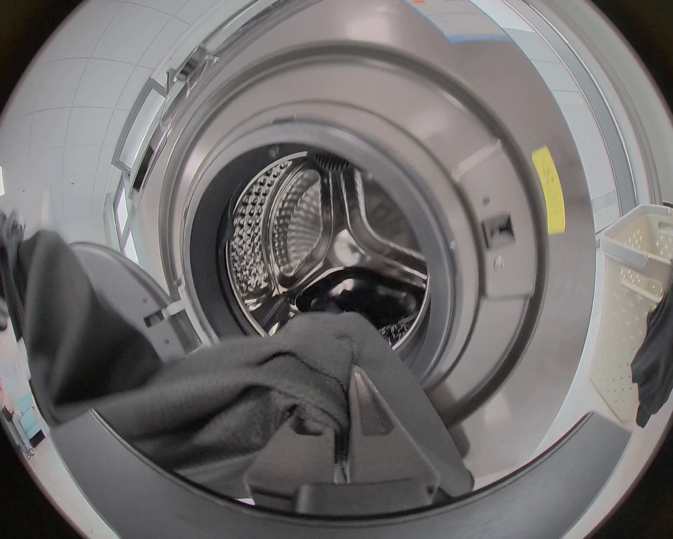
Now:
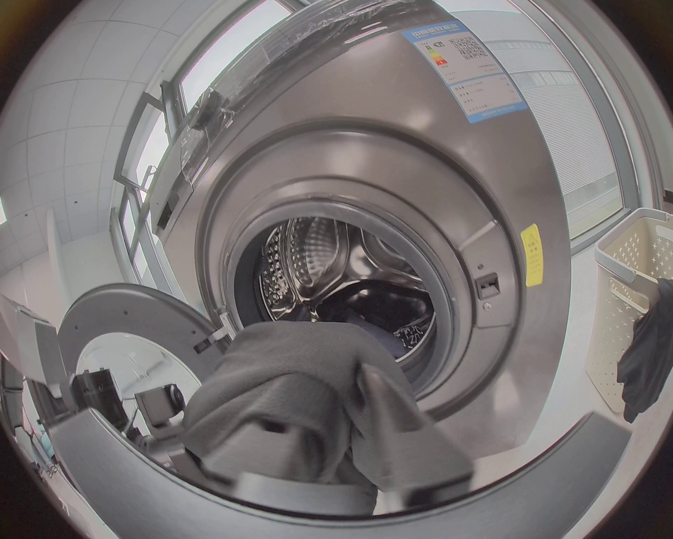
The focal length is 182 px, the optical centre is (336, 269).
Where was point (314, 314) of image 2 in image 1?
[294, 307]
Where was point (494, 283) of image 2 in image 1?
[506, 228]
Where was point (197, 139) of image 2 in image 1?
[181, 89]
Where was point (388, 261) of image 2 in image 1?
[375, 247]
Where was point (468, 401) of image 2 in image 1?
[469, 406]
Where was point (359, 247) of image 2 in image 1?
[344, 231]
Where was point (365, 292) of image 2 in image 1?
[350, 282]
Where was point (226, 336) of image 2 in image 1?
[182, 311]
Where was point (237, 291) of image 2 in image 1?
[194, 252]
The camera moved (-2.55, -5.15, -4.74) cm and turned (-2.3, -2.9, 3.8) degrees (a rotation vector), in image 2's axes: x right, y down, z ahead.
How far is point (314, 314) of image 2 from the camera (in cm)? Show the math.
Match in image 1: (294, 307)
Lens distortion: small
With the camera's turn undone = (294, 307) rotated by (2.3, 2.9, -3.8) degrees = (306, 301)
Shift in y = 301 - 314 = -13 px
Pixels from centre = 301 - 269 = 32 px
Depth = (focal length · move down - pixels from centre · move ahead) / shift = (182 · (-5.15) - 32 · (-4.74)) / (-13) = (-937.3 - (-151.68)) / (-13) = -785.62 / (-13) = 60.4 cm
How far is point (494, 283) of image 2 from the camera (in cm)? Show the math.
Match in image 1: (506, 228)
Lens distortion: too large to triangulate
Depth ≈ 13.3 cm
